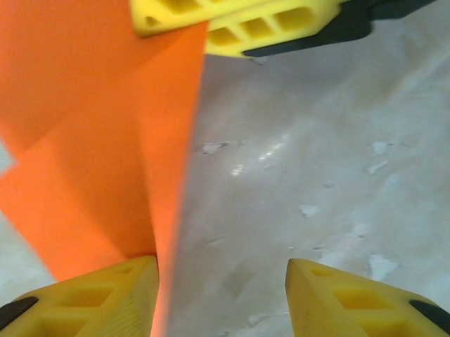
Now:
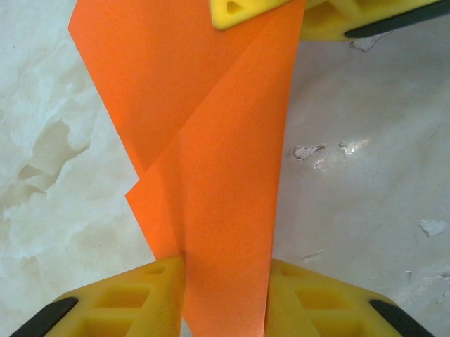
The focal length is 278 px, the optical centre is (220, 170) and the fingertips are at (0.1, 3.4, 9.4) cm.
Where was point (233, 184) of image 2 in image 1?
[139, 173]
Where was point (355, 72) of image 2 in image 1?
[254, 82]
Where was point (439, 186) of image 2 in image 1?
[313, 178]
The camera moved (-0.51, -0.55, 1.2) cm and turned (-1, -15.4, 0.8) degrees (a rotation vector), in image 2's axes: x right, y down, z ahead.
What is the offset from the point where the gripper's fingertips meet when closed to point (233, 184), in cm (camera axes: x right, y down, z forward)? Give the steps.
In image 1: (139, 173)
Lens distortion: small
Without the rotation = (139, 173) rotated by (1, 15.4, -0.8) degrees = (216, 169)
Shift in x = 216 - 233 = -17 px
Pixels from centre = 216 - 220 = -4 px
Depth = (focal length * move right - pixels from centre * move ahead) / shift = (278 * (-0.51) - (-4) * 1.2) / (-17) = (-141.78 - (-4.8)) / (-17) = -136.98 / (-17) = 8.1 cm
Right of the camera = (x - centre x) * depth / focal length = (233 - 220) * 8.1 / 278 = 0.4 cm
Down from the camera = (y - centre y) * depth / focal length = (184 - 170) * 8.1 / 278 = 0.4 cm
From the fingertips = (right, down, depth) - fingertips = (0.4, 0.4, 8.1) - (0.1, 3.4, 9.4) = (0.3, -3.0, -1.3) cm
Would the fingertips close on that exact spot? no
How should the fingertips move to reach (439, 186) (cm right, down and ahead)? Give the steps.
In image 1: (313, 178)
Lens distortion: small, but the parallax is too slight for a reliable depth
Estimated depth ≈ 10.4 cm
Right of the camera = (x - centre x) * depth / focal length = (439 - 220) * 10.4 / 278 = 8.2 cm
Down from the camera = (y - centre y) * depth / focal length = (186 - 170) * 10.4 / 278 = 0.6 cm
From the fingertips = (right, down, depth) - fingertips = (8.2, 0.6, 10.4) - (0.1, 3.4, 9.4) = (8.1, -2.8, 1.0) cm
Would the fingertips close on that exact spot? no
